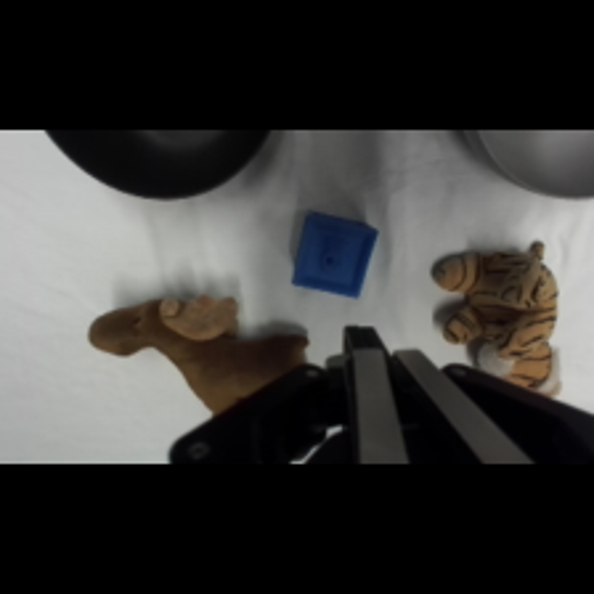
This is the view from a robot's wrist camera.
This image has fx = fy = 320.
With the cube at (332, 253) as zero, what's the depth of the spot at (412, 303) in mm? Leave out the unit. 62
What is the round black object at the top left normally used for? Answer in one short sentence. It is normally used for holding food.
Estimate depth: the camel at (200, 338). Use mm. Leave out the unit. 263
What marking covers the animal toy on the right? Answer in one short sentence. It is covered in dark stripes.
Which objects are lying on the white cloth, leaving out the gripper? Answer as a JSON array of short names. ["black bowl", "grey bowl", "blue block", "brown animal toy", "orange animal toy"]
